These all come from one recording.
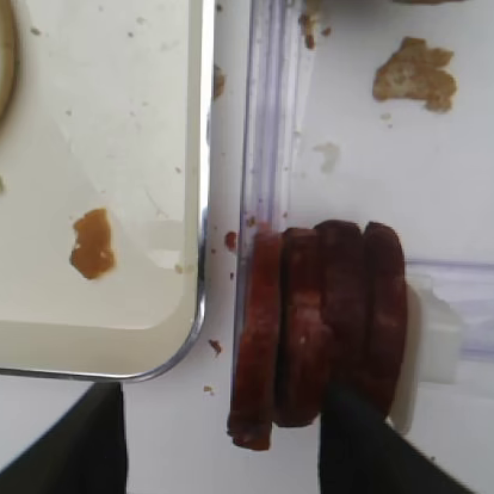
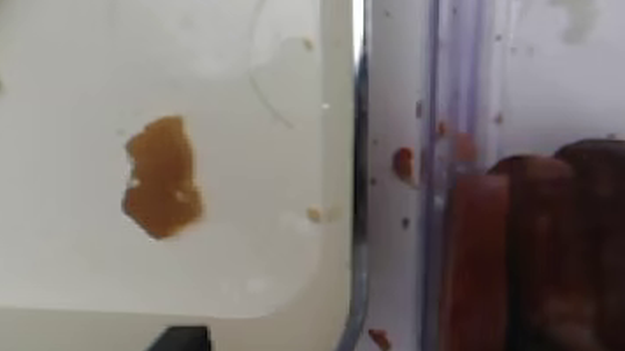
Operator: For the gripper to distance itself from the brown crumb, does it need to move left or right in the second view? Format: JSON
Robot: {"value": "right"}
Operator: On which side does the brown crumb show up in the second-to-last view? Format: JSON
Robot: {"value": "right"}
